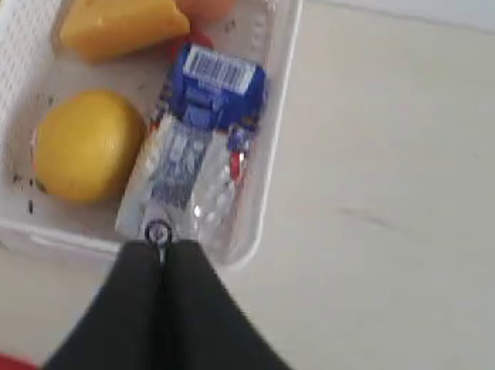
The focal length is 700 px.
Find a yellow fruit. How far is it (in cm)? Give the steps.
Location: (90, 136)
Edge pixels: (68, 198), (104, 91)
Size in pixels = √((104 - 68)² + (198 - 91)²) = 113 px
Physical size ≈ 5.8 cm
Depth = focal length × physical size / size in pixels = 700 × 5.8 / 113 = 35.9 cm
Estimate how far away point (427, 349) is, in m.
0.345
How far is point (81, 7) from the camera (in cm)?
40.6
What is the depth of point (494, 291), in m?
0.358
